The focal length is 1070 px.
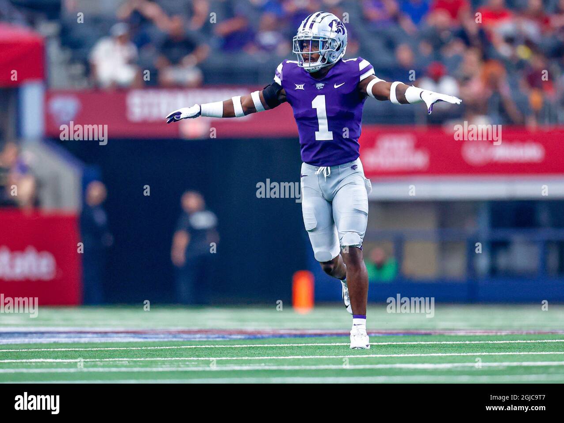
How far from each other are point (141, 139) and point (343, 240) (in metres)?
10.0

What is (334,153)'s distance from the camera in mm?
7692

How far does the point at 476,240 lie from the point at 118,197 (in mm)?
5746

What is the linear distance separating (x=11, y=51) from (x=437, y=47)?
22.7 ft

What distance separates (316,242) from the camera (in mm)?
7997

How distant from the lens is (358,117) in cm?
774

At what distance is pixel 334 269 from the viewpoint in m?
8.32

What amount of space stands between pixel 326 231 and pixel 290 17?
1039cm

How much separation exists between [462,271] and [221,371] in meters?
11.1

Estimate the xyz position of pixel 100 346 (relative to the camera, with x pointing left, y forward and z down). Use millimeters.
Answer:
(1367, 8029, 1018)

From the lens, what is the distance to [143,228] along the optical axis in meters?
17.1

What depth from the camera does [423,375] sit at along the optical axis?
592 cm

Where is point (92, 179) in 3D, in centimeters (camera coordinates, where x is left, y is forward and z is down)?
(291, 1635, -49)

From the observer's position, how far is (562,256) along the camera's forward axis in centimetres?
1662

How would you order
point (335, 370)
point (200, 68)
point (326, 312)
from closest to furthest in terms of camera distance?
point (335, 370), point (326, 312), point (200, 68)

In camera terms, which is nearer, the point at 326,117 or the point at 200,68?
the point at 326,117

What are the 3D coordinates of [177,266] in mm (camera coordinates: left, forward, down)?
(1591, 16169, 829)

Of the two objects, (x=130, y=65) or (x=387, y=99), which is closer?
(x=387, y=99)

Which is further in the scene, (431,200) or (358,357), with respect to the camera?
(431,200)

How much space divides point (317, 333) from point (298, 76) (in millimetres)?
2502

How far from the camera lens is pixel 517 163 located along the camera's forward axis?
1648 cm

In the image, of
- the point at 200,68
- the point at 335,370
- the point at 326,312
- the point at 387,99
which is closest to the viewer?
the point at 335,370

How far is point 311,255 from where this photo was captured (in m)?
16.7
